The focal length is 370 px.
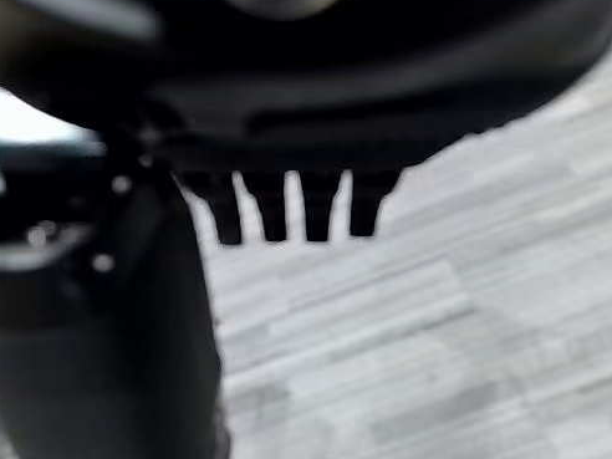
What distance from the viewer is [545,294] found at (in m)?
0.585

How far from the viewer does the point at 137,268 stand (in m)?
0.070

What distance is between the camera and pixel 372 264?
0.667 meters

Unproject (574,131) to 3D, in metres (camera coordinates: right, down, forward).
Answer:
(0.494, -0.181, 0.692)

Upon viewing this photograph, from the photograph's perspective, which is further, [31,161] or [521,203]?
[521,203]

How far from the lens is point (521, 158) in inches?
27.15

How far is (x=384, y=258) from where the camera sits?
66.5 cm

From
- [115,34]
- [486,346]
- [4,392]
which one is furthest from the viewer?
[486,346]

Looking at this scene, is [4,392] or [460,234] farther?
[460,234]

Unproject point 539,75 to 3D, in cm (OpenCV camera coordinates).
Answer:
(3.8, -2.5, 6.2)

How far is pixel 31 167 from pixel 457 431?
62.1cm

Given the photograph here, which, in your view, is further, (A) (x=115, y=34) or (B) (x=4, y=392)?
(B) (x=4, y=392)

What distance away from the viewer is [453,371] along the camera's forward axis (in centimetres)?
56.8

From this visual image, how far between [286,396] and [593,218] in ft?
1.941

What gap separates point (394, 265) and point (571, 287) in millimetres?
273

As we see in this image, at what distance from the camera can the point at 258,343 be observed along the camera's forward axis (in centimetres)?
66.0

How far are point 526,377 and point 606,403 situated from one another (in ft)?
0.339

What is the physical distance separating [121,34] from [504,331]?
648mm

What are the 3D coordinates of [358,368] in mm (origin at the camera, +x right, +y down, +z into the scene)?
(86, 226, 602)

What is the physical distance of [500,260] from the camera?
620 millimetres

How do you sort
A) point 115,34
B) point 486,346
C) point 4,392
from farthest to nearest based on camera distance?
point 486,346 > point 4,392 > point 115,34

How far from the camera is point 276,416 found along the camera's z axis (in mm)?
605

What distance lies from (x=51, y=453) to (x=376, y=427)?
1.866 ft
